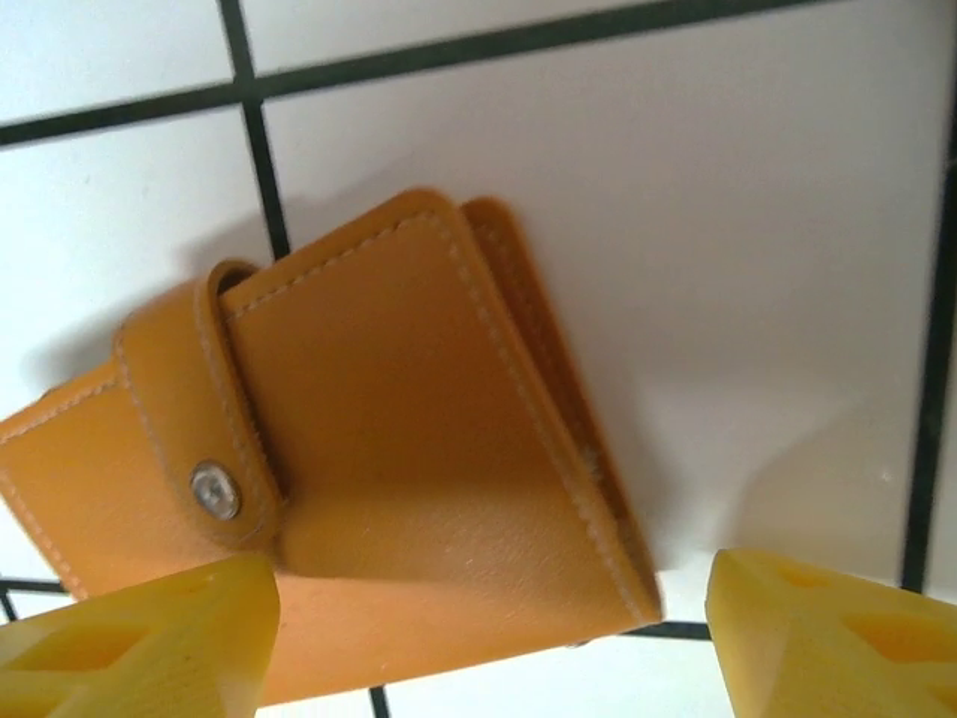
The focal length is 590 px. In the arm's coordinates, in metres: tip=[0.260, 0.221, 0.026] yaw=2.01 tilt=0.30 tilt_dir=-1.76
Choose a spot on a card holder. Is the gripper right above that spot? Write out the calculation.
Card holder: pixel (404, 449)
Spot straight below the gripper: (494, 575)
Offset right in the image: about -0.013 m
Offset up in the image: about 0.022 m
Image right, in the arm's axes = (cos(yaw), sin(yaw)) = (cos(2.01), sin(2.01)) = (-0.425, 0.905)
Image up, in the arm's axes = (-sin(yaw), cos(yaw)) = (-0.905, -0.425)
Move = offset right * image right + offset up * image up = -0.013 * (-0.425, 0.905) + 0.022 * (-0.905, -0.425) = (-0.014, -0.021) m
Goal = tip + move = (0.260, 0.221) + (-0.014, -0.021) = (0.246, 0.200) m
Distance to move = sqrt((-0.014)^2 + (-0.021)^2) = 0.025 m
Lined up (within 0.02 m)? 0.025 >= 0.02, so no
